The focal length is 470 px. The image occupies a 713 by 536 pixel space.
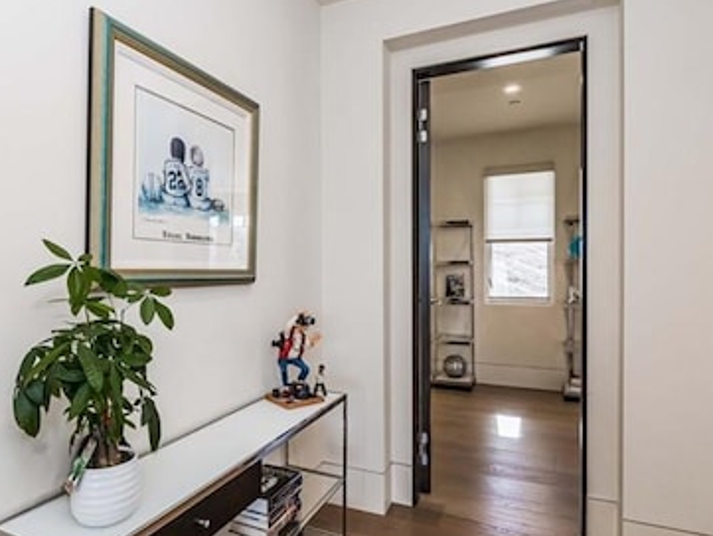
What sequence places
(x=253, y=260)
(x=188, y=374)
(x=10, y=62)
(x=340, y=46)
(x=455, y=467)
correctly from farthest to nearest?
(x=455, y=467) > (x=340, y=46) > (x=253, y=260) > (x=188, y=374) > (x=10, y=62)

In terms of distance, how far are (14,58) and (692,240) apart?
7.50 feet

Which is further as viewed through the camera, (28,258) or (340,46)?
(340,46)

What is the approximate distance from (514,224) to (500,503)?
3.01 metres

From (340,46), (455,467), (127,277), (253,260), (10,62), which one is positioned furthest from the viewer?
(455,467)

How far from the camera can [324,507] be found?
2.46 metres

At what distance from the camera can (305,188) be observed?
92.4 inches

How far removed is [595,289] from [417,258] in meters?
0.85

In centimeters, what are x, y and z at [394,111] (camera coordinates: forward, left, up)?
(257, -20, 86)

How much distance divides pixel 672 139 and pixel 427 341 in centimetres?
147

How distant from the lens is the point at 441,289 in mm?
5068

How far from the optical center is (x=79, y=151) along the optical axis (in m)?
1.18

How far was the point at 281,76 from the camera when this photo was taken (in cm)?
213

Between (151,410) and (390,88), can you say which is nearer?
(151,410)

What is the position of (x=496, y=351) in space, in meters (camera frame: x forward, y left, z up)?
(4.96, -1.43, -0.85)

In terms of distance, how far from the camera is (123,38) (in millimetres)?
1272

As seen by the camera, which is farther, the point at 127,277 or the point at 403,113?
the point at 403,113

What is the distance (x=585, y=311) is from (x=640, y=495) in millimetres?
762

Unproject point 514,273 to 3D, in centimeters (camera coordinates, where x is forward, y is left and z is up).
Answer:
(495, -161, -5)

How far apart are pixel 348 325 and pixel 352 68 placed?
4.44 ft

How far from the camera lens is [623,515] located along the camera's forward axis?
2.04m

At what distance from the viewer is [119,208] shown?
1289 millimetres

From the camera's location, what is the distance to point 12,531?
3.22 ft
